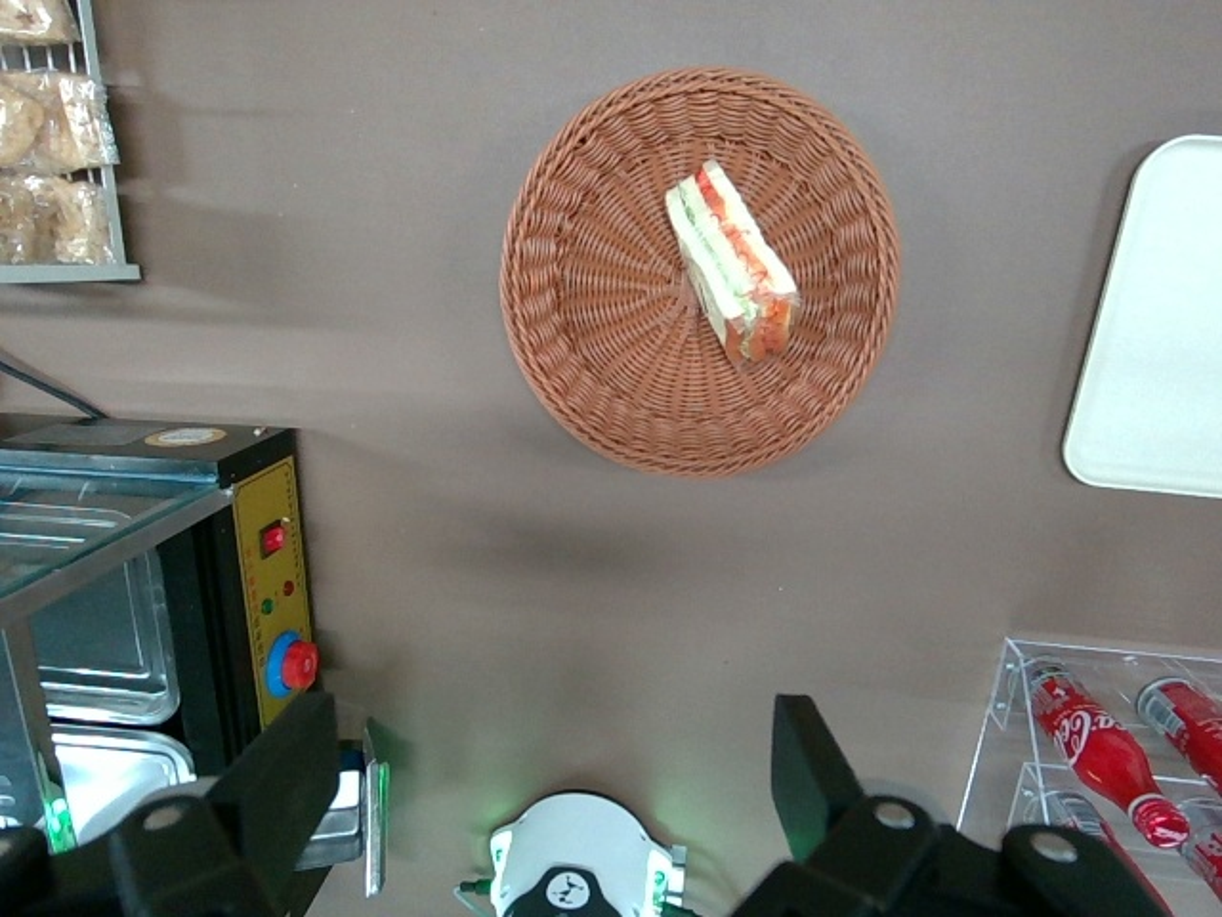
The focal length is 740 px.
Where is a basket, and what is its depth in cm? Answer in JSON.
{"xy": [594, 304], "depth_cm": 60.2}
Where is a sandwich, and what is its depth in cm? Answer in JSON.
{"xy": [734, 264], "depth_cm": 48.8}
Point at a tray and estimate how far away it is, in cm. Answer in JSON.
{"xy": [1154, 325], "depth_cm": 57.3}
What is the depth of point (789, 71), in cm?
55.2
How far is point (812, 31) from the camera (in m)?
0.54
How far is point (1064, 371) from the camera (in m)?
0.59
